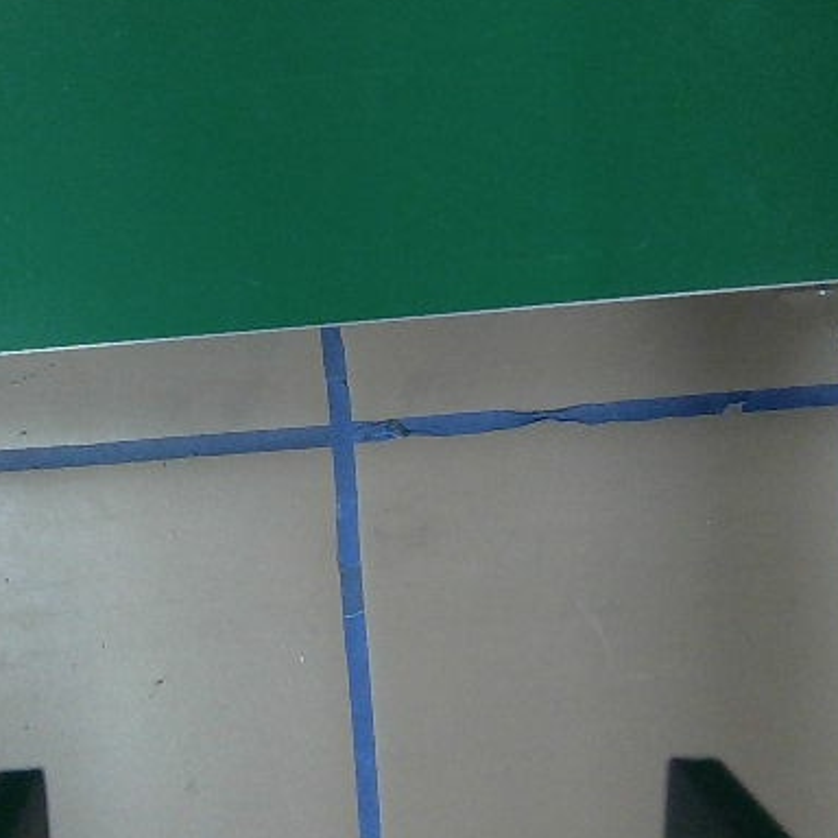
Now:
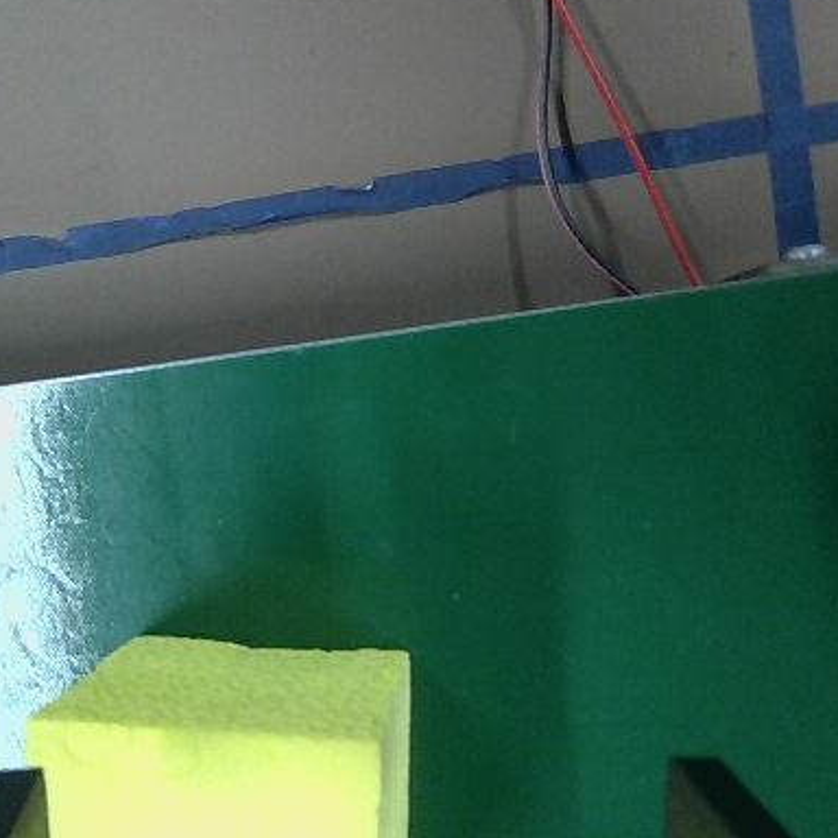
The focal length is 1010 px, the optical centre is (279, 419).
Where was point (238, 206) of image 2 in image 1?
out of view
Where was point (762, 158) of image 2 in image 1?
out of view
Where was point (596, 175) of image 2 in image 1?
out of view
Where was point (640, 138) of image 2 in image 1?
out of view
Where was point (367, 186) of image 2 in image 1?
out of view
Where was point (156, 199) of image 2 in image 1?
out of view
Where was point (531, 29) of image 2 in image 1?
out of view
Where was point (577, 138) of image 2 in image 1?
out of view
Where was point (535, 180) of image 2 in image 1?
out of view
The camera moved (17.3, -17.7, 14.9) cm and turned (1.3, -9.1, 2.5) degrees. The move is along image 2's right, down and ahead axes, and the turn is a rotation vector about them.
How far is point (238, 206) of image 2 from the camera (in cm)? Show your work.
Same point in image 1: out of view, so can't triangulate
Depth by eye: about 28.7 cm
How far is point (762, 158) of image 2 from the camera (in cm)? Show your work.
Same point in image 1: out of view, so can't triangulate
Depth by eye: about 26.2 cm
